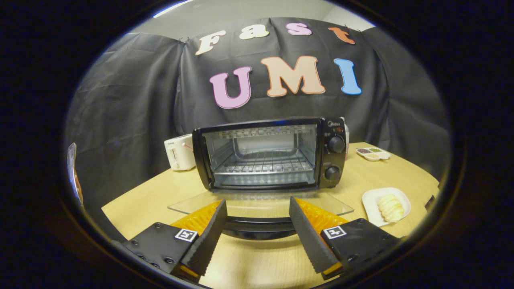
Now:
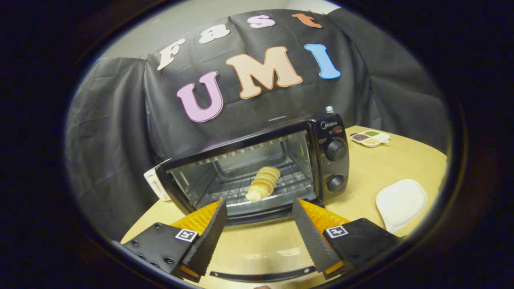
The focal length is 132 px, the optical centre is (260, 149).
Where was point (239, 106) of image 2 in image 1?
[263, 102]
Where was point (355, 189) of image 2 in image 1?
[347, 186]
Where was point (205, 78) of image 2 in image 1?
[239, 71]
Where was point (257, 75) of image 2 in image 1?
[286, 78]
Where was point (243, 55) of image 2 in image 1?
[277, 58]
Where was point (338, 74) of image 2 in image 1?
[359, 91]
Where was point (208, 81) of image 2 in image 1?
[241, 74]
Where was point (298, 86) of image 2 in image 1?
[320, 96]
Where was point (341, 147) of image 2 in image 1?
[340, 141]
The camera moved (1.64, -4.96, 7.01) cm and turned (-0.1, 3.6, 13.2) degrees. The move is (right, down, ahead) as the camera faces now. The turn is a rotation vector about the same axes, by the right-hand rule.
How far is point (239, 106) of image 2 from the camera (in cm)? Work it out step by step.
Match in image 1: (263, 102)
Lens distortion: too large to triangulate
Estimated depth ≈ 64.9 cm
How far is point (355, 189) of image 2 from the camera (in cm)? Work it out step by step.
Match in image 1: (347, 186)
Lens distortion: too large to triangulate
Estimated depth ≈ 24.3 cm
